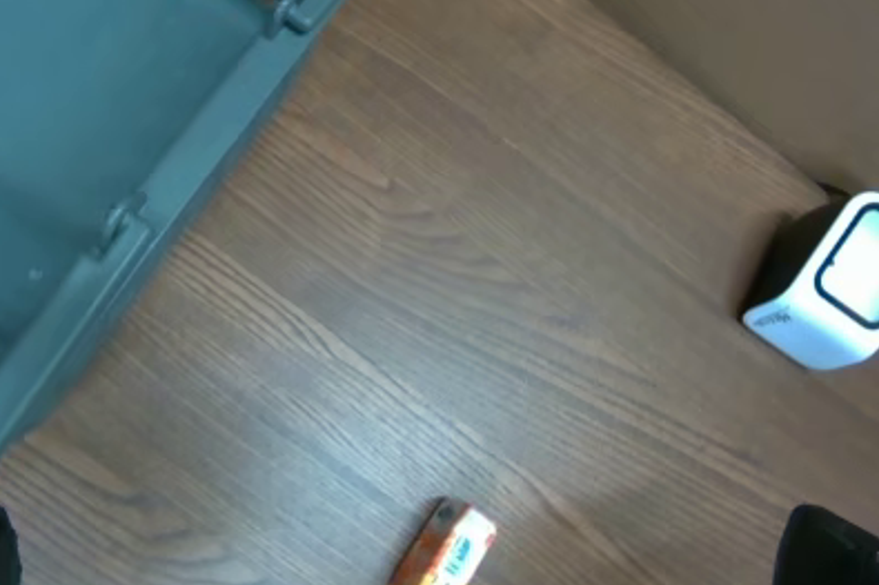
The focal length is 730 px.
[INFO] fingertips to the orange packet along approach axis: 27.4 cm.
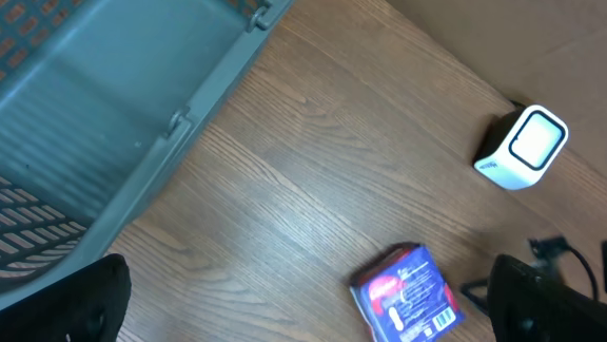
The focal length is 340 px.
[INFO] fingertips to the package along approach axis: 26.1 cm.
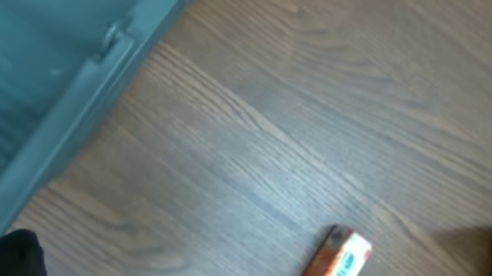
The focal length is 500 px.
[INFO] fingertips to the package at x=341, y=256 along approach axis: 27.8 cm.
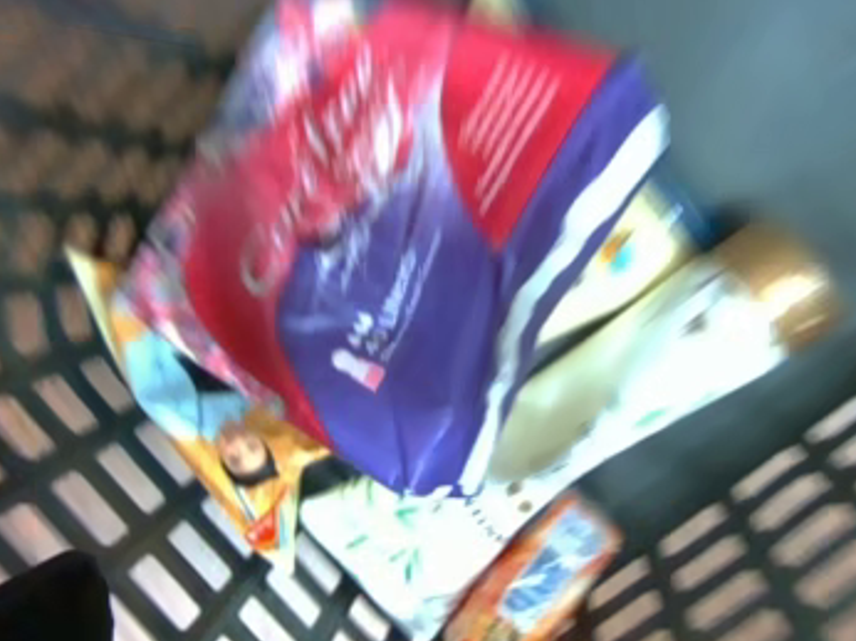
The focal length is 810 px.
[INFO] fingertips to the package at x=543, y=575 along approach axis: 14.7 cm.
